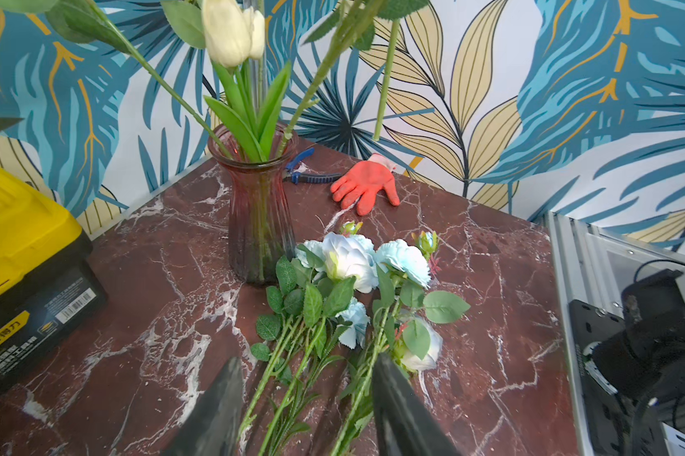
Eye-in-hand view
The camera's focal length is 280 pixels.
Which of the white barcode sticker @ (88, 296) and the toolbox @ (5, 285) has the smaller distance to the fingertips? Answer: The toolbox.
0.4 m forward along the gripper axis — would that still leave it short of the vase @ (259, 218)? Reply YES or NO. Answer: NO.
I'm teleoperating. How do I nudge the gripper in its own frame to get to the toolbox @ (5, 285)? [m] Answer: 0.28 m to the left, 0.09 m down and 0.14 m forward.
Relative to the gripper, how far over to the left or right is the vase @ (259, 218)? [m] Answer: 0.06 m to the left.
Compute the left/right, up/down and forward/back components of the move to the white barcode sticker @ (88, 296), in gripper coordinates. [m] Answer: 0.28 m to the left, 0.17 m down and 0.21 m forward.
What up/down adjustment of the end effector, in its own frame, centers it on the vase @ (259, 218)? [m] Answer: 0.08 m down.
